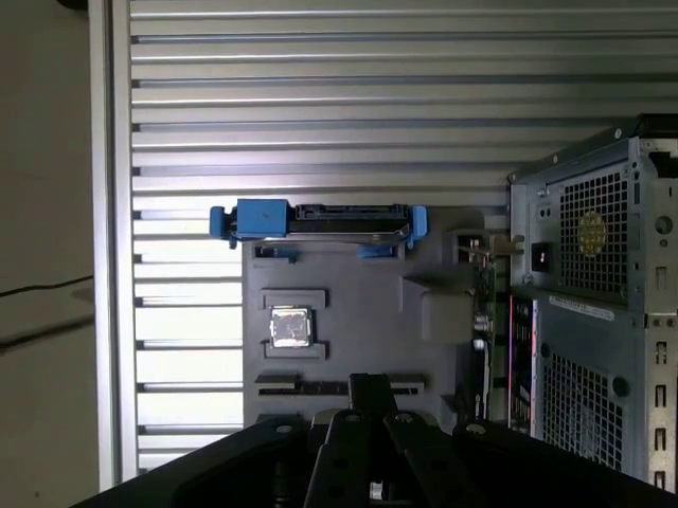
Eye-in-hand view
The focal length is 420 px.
At what distance from the camera does the ram at (x=491, y=319) appear? Tell me briefly. 299 millimetres or so.
From where this photo was taken, how far away is the surface at (x=450, y=133)? Answer in a sentence. It's roughly 378 millimetres from the lens.
Which has more distance from the camera: the surface at (x=355, y=214) or the surface at (x=51, y=20)? Tell me briefly. The surface at (x=51, y=20).
The surface at (x=214, y=465) — depth? Answer in a sentence. Its depth is about 90 millimetres.
If I'm looking through this camera, how far away is the surface at (x=238, y=23)? Answer in a sentence. Its depth is about 376 millimetres.
Camera-to-surface at (x=156, y=448) range? Tell me briefly. 383 millimetres or so.
What's the distance to the surface at (x=421, y=31) from the camera position? Answer in a sentence. That's 376 millimetres.
